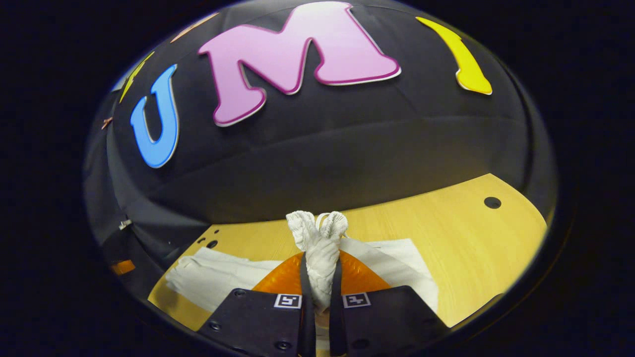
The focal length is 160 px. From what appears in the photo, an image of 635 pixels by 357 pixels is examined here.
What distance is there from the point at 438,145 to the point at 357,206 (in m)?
0.338

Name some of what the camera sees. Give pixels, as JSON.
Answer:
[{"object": "trousers", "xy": [213, 278]}]

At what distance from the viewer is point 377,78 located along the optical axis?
0.840ft

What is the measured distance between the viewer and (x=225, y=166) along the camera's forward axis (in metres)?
0.427

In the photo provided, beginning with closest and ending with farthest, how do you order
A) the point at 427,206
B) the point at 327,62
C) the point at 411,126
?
the point at 327,62, the point at 411,126, the point at 427,206

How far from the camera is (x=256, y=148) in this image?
384mm

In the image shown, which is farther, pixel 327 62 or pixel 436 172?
pixel 436 172

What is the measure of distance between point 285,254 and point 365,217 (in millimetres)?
285

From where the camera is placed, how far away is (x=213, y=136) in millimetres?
365

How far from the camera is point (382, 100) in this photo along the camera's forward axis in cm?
28.6

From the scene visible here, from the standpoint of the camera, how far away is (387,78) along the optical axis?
25.1cm

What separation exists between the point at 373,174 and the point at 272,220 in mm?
430

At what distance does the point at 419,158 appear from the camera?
0.369m

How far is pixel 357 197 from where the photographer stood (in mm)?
479

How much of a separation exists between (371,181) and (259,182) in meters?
0.331

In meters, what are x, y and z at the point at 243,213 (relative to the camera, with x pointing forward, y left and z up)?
(0.576, 0.302, -0.143)

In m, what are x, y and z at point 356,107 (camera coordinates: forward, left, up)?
(0.303, -0.082, 0.186)

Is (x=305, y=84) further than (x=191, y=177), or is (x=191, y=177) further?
(x=191, y=177)
